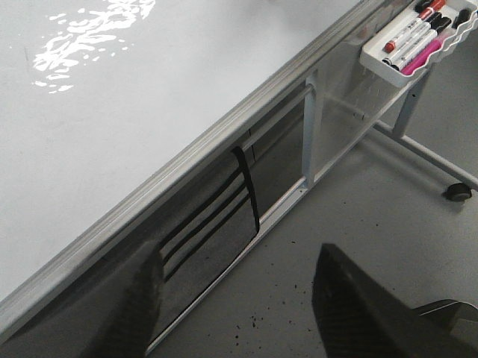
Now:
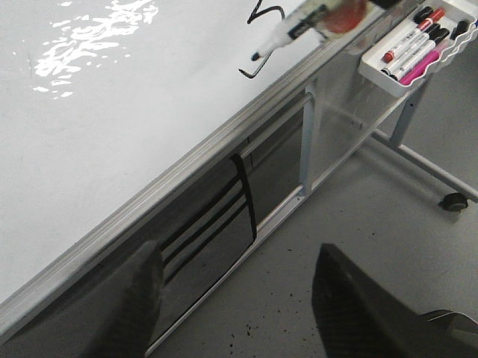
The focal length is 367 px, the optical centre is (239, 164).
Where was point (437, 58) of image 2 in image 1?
[439, 47]
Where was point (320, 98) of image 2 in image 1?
[320, 89]
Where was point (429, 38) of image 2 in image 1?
[431, 27]
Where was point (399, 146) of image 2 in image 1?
[402, 137]
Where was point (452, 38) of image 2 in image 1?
[454, 27]
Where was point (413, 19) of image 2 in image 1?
[414, 8]
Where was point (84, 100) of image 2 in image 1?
[83, 94]
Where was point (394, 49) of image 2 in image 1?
[395, 39]
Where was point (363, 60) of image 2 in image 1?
[364, 50]
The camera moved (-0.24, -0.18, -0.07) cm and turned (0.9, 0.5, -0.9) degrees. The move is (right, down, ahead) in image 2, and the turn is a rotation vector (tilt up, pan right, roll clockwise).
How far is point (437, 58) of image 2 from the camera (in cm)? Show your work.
Same point in image 1: (439, 47)
Lens distortion: small
Corrected for the turn = (439, 47) rotated by (-0.9, -0.5, 0.9) degrees = (436, 57)
Shift in x = 436 − 437 = -1 px, too small to triangulate
Depth ≈ 56.0 cm
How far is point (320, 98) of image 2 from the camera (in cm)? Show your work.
Same point in image 1: (320, 89)
Lens distortion: small
Corrected for the turn = (320, 89) rotated by (-0.9, -0.5, 0.9) degrees = (318, 96)
Shift in x = 318 − 320 = -2 px, too small to triangulate
Depth ≈ 51.4 cm
